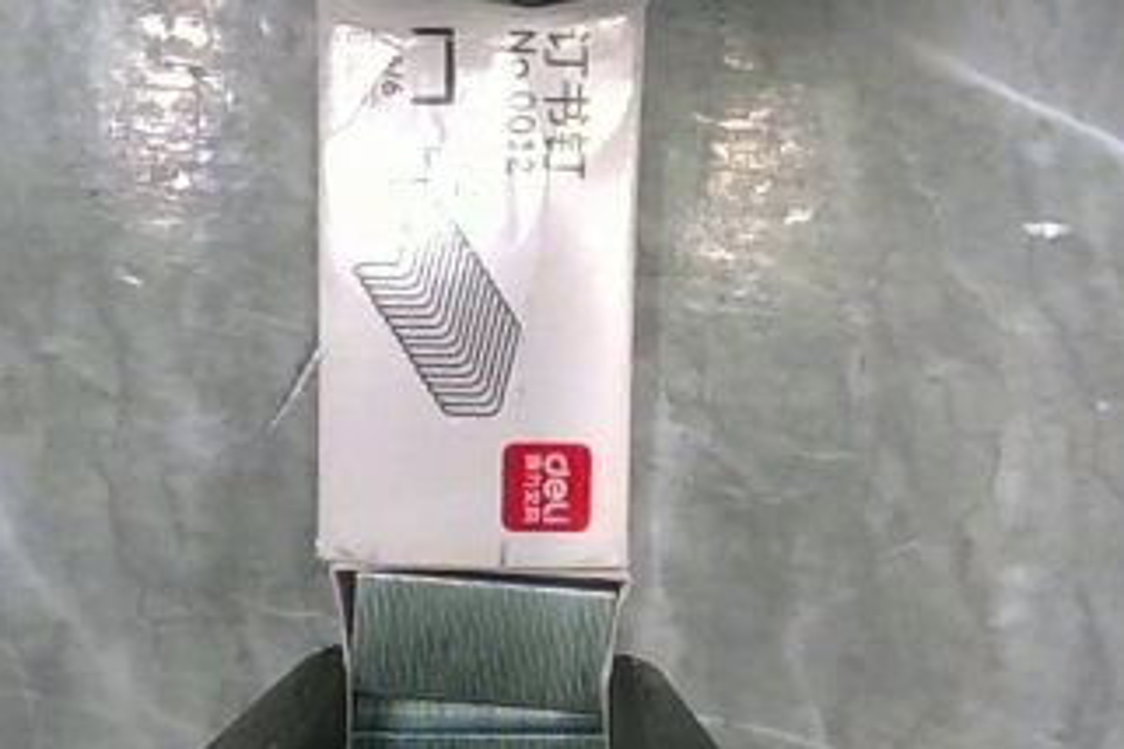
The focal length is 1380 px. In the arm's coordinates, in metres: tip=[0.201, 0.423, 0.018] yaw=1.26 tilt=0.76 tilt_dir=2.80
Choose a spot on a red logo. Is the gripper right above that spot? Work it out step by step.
Red logo: pixel (544, 477)
Where the gripper would land: (476, 695)
Offset right in the picture ≈ 0.007 m
Offset up in the picture ≈ 0.025 m
Picture right, in the arm's axes = (cos(yaw), sin(yaw)) = (cos(1.26), sin(1.26)) = (0.306, 0.952)
Picture up, in the arm's axes = (-sin(yaw), cos(yaw)) = (-0.952, 0.306)
Move = offset right × picture right + offset up × picture up = 0.007 × (0.306, 0.952) + 0.025 × (-0.952, 0.306) = (-0.022, 0.014) m
New position = tip + move = (0.201, 0.423) + (-0.022, 0.014) = (0.179, 0.437) m
Length of the move = √((-0.022)² + 0.014²) = 0.026 m
Lined up (within 0.02 m)? 0.026 ≥ 0.02, so no
